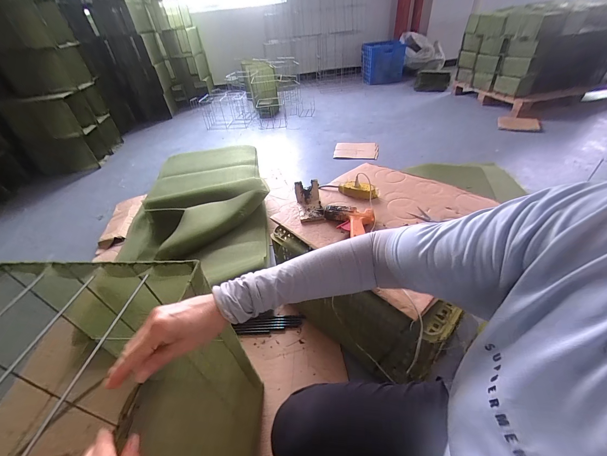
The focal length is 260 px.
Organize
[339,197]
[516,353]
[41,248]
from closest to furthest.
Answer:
[516,353] → [339,197] → [41,248]

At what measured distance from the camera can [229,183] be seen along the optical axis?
1.500 m

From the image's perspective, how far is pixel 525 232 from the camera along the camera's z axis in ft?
0.712

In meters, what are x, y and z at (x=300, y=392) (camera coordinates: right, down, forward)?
(-0.005, 0.265, 0.421)

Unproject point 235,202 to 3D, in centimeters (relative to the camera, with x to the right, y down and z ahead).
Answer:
(-34.7, -13.0, 132.7)

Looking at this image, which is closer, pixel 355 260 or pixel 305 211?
pixel 355 260

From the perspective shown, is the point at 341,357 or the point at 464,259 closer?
the point at 464,259

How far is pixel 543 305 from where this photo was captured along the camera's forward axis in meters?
0.205

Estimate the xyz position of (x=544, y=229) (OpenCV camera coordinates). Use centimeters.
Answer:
(19.1, 0.1, 20.7)

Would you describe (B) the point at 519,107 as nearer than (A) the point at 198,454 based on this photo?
No

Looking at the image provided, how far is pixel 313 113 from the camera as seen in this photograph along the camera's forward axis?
2.654m

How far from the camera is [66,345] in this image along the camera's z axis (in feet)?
2.979

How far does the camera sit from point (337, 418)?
39.7 cm

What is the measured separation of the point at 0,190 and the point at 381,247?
8.176ft

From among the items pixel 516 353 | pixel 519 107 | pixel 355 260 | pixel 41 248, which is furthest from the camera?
pixel 519 107

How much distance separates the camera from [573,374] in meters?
0.182

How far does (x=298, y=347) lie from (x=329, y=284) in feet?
2.043

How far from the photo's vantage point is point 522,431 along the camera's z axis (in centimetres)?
20.7

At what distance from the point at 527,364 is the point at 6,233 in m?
2.426

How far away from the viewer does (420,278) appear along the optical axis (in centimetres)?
31.5

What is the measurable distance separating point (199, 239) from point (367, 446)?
1.065 metres

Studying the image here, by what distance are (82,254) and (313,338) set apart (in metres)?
1.370

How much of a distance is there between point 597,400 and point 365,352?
2.158ft
